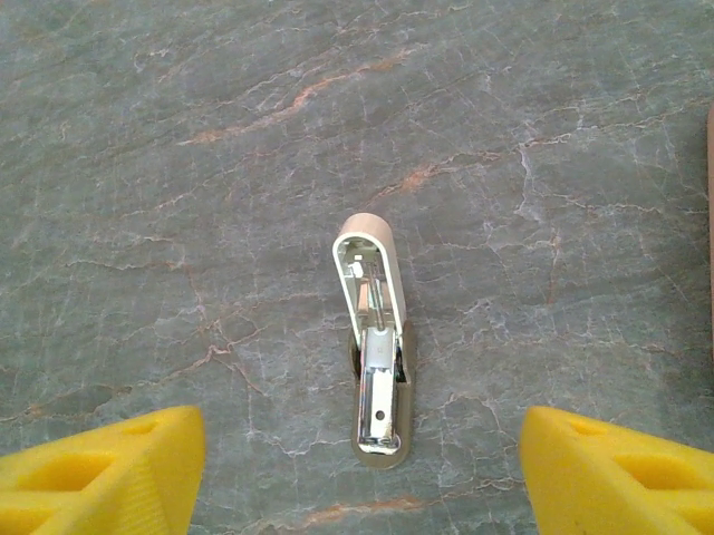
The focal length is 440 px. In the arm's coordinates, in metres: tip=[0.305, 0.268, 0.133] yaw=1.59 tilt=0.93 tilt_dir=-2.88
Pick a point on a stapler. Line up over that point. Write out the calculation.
Stapler: pixel (376, 368)
Where the gripper would land: (442, 449)
Error right in the picture: about -0.023 m
Error up in the picture: about 0.033 m
Picture right, in the arm's axes = (cos(yaw), sin(yaw)) = (cos(1.59), sin(1.59)) = (-0.019, 1.000)
Picture up, in the arm's axes = (-sin(yaw), cos(yaw)) = (-1.000, -0.019)
Move = error right * picture right + error up * picture up = -0.023 * (-0.019, 1.000) + 0.033 * (-1.000, -0.019) = (-0.033, -0.024) m
Goal = tip + move = (0.305, 0.268) + (-0.033, -0.024) = (0.272, 0.244) m
Length of the move = sqrt((-0.033)^2 + (-0.024)^2) = 0.041 m
Already lined up (within 0.02 m)? 0.041 >= 0.02, so no
